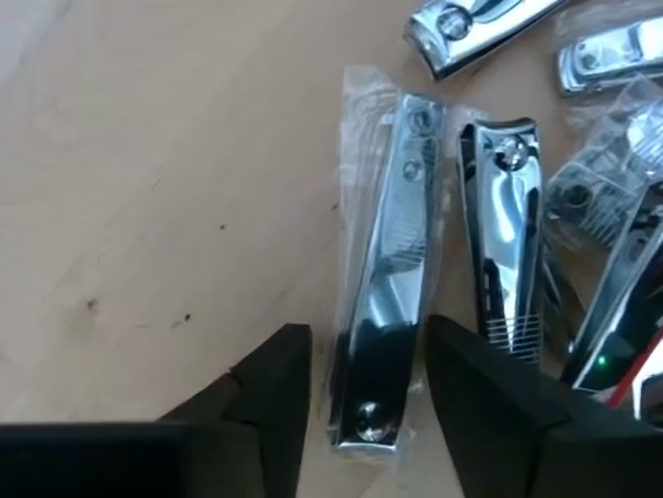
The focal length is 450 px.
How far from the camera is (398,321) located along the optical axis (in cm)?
9.0

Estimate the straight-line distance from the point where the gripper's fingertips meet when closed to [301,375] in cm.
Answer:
3.0

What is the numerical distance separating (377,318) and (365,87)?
0.160 ft

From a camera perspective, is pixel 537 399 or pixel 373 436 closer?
pixel 537 399

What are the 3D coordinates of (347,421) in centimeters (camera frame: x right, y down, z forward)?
(0.3, 3.5, 9.0)

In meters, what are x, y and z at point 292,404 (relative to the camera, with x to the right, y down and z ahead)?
(-0.007, 0.026, 0.075)

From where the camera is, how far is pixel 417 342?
0.098 m

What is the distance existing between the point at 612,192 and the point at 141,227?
3.94 inches

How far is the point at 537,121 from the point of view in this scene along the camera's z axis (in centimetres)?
9.4

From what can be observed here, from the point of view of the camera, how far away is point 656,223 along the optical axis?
0.257ft

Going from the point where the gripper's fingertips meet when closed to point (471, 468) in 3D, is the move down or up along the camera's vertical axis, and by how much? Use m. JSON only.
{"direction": "down", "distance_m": 0.020}

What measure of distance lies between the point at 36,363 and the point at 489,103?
121mm

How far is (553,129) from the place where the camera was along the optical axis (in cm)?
9.4

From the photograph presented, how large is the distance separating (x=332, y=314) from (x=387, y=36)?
0.061 metres

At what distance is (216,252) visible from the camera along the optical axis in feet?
0.334

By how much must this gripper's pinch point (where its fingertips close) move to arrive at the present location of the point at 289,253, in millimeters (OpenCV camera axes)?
(-18, -19, -9)

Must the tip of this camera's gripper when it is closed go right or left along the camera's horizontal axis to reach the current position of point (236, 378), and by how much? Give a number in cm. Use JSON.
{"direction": "left", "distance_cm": 2.4}

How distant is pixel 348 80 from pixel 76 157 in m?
0.066

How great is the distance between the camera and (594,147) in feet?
0.289

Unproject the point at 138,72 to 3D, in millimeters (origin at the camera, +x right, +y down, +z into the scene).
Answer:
(-44, -40, 102)

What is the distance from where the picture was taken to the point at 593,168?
0.088 meters

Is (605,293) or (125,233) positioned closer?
(605,293)

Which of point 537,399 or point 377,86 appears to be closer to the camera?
point 537,399

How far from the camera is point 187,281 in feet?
0.337
